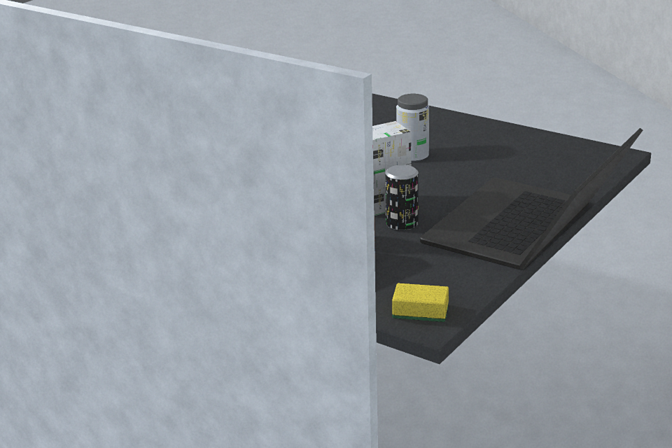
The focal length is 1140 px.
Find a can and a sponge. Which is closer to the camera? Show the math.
Can: pixel (402, 197), depth ≈ 228.5 cm
Sponge: pixel (421, 302), depth ≈ 200.2 cm
Depths: 200.2 < 228.5
Closer: sponge
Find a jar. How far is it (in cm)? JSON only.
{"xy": [416, 122], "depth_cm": 257.8}
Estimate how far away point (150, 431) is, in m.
2.112
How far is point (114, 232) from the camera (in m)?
1.939
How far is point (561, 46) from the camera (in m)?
6.173
